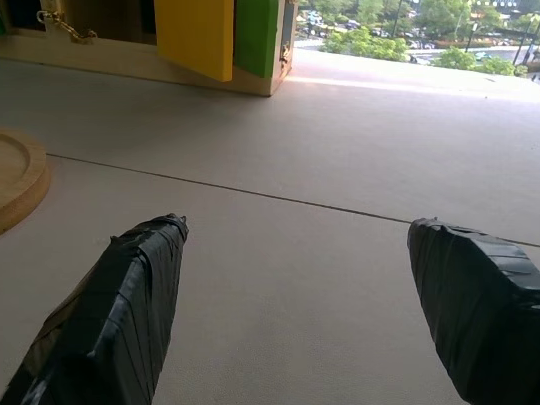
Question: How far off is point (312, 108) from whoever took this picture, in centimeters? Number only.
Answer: 38.6

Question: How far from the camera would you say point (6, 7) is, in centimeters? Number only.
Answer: 37.4

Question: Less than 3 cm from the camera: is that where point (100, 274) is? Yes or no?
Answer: no

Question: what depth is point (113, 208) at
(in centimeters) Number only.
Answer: 20.7

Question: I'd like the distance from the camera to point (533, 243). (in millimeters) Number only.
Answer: 221

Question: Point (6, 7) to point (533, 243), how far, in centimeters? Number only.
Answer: 48.4

